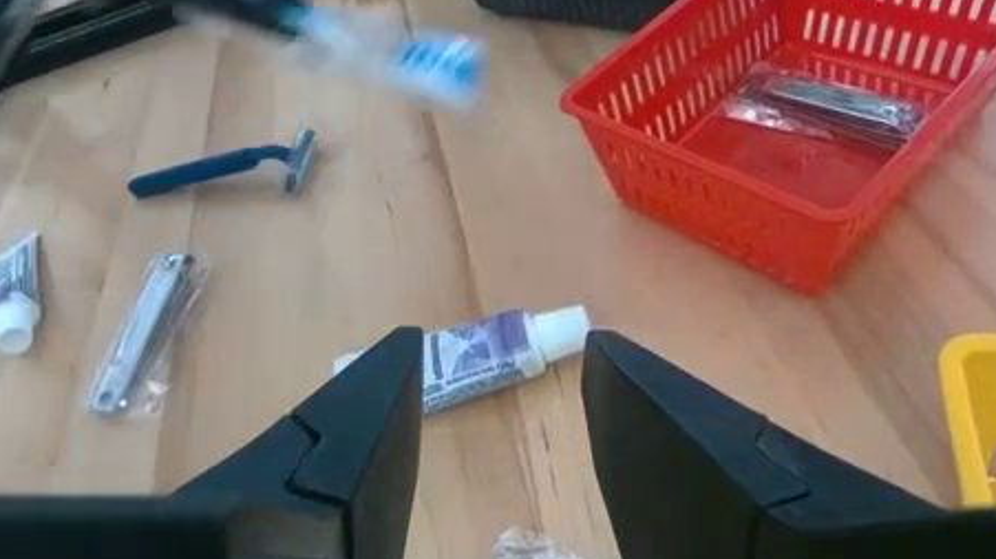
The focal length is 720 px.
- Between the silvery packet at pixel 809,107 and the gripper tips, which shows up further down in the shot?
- the gripper tips
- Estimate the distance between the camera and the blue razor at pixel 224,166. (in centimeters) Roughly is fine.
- 38 centimeters
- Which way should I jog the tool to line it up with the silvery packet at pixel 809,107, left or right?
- right
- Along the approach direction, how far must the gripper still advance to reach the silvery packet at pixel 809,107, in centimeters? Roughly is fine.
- 20 centimeters
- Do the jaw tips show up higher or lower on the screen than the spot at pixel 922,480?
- higher
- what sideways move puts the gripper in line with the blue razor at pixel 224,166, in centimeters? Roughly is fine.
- 13 centimeters to the left
